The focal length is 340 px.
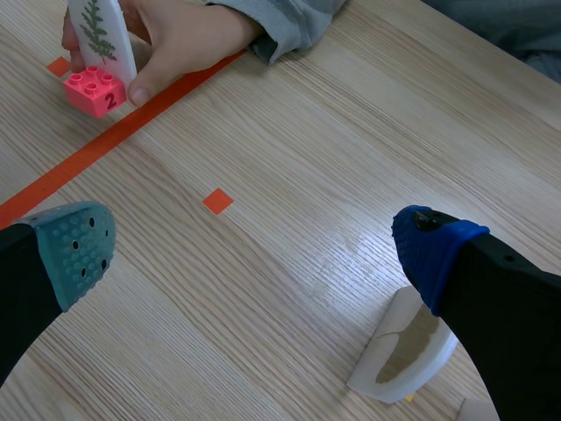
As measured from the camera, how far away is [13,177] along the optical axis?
0.948ft

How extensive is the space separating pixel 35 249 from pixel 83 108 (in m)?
0.240

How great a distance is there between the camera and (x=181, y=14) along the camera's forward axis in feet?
0.982

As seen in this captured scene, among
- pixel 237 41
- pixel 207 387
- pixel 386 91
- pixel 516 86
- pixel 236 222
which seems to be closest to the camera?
pixel 207 387

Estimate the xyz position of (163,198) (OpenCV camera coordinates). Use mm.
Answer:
(-107, -9, 298)

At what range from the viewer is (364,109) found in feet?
1.196

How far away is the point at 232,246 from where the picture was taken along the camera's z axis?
0.946 feet

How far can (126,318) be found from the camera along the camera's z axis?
257mm

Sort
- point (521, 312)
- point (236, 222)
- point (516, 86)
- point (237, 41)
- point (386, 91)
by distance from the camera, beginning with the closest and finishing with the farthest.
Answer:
point (521, 312) < point (236, 222) < point (237, 41) < point (386, 91) < point (516, 86)

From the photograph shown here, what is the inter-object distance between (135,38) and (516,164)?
0.430m

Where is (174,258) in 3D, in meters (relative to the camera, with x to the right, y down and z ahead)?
(-0.090, 0.040, 0.279)

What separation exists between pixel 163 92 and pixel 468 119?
0.328m

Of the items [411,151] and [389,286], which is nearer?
[389,286]

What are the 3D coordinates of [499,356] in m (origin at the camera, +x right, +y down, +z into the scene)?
(0.047, 0.032, 0.074)

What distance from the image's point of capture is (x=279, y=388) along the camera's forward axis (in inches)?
9.85

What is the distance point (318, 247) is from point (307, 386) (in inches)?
4.26

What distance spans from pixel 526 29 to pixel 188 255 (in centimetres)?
51.3

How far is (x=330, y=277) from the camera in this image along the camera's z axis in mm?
288

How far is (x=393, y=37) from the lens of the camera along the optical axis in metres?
0.416

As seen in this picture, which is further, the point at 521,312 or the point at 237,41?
the point at 237,41

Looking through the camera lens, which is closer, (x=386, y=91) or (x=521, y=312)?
(x=521, y=312)

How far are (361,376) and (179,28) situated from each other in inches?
12.42

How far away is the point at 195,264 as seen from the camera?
0.279 m
